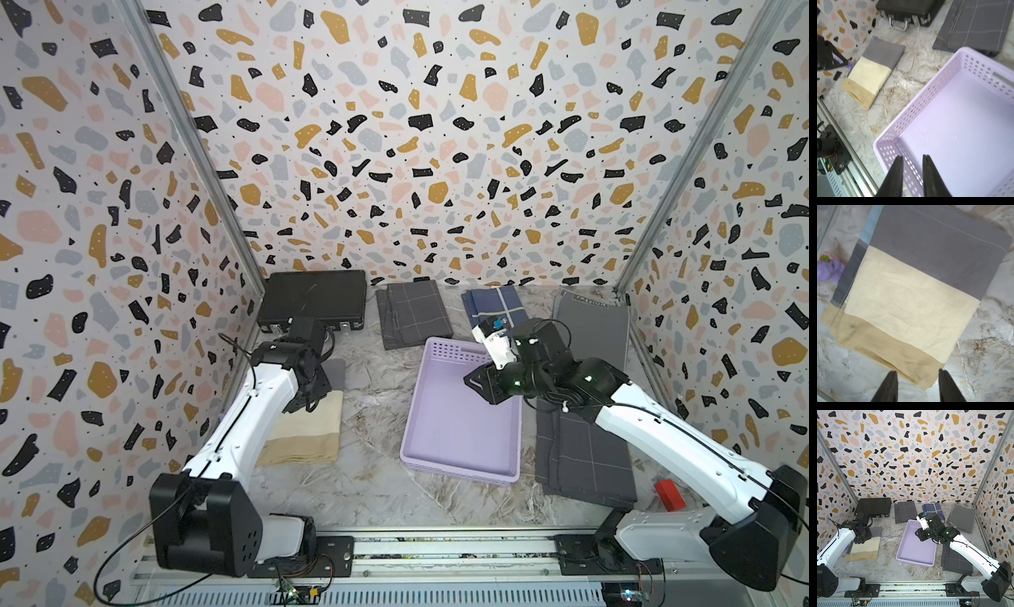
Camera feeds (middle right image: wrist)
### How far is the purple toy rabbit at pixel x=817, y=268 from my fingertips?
7.9 inches

